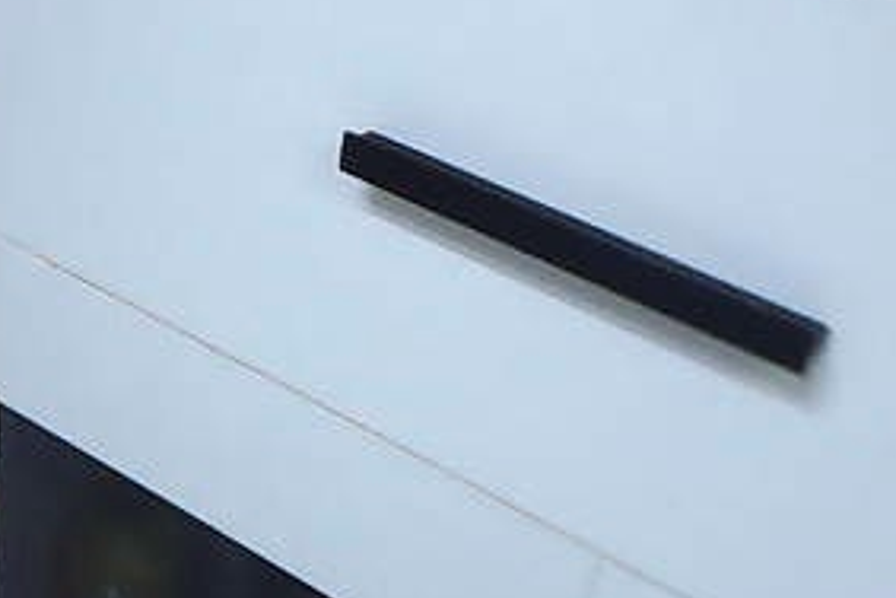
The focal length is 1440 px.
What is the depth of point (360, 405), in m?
0.461
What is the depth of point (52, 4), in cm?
46.9
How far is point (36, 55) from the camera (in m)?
0.479
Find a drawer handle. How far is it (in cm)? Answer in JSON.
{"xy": [751, 322], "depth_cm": 37.4}
